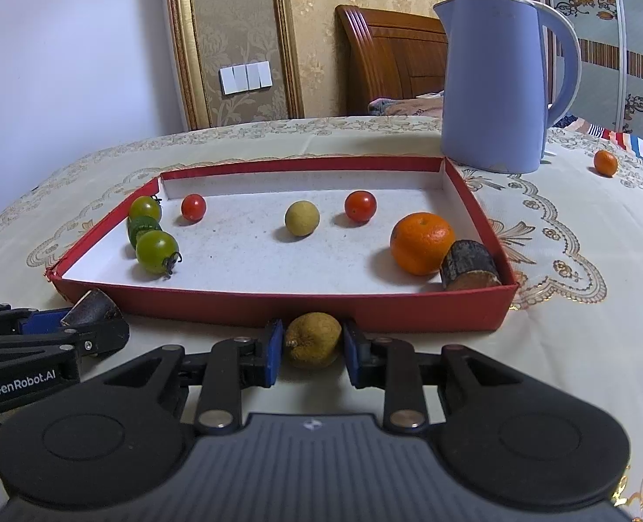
- Ranking the spot at pixel (415, 180) and the spot at pixel (447, 91) by distance from the camera, which comes out farther? Format: JSON
- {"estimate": "spot at pixel (447, 91)"}
- checking depth order, the spot at pixel (305, 85) or the spot at pixel (493, 27) nearer the camera? Format: JSON
- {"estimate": "spot at pixel (493, 27)"}
- Give the depth of the spot at pixel (60, 406) relative to the camera. (in cm) Format: JSON
- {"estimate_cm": 4.8}
- I need to know which of the spot at pixel (87, 15) and the spot at pixel (311, 229) is farther from the camera. Format: JSON
- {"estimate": "spot at pixel (87, 15)"}
